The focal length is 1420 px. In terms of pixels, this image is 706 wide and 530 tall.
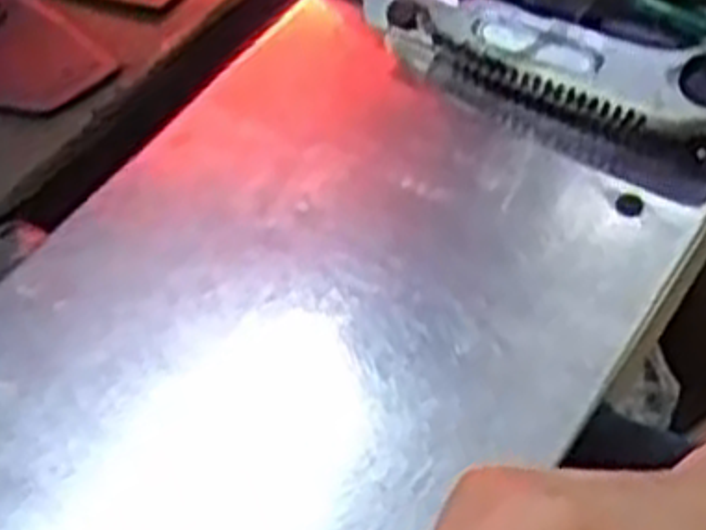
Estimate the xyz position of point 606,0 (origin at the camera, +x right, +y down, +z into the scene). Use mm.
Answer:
(110, -115, 624)

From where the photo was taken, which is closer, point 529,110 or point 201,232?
point 201,232

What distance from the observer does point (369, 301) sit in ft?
1.64

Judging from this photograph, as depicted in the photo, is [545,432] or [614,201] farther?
[614,201]

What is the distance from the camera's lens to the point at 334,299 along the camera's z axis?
50.1 centimetres

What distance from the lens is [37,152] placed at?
1.852 feet

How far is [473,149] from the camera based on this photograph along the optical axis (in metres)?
0.58

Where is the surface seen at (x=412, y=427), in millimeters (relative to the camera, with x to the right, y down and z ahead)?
(19, 53, 463)

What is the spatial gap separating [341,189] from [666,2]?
0.18 meters

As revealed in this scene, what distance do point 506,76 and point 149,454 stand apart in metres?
0.22

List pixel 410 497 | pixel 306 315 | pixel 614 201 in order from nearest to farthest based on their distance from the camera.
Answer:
pixel 410 497 → pixel 306 315 → pixel 614 201

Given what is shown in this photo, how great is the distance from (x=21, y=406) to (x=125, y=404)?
34 mm

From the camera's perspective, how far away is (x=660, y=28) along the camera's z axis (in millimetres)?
630

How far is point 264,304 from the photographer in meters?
0.50

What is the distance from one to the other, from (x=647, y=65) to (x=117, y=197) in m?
0.21

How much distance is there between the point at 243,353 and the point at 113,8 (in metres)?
0.21

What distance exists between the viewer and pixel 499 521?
32.0 centimetres

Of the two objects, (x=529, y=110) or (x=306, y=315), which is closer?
(x=306, y=315)

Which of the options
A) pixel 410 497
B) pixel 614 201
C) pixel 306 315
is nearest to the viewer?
pixel 410 497

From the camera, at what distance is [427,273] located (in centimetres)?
51.9

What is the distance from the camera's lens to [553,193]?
0.56m

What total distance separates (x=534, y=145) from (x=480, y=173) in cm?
2.7

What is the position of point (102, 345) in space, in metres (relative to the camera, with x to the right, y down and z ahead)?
(-0.084, 0.027, 0.473)
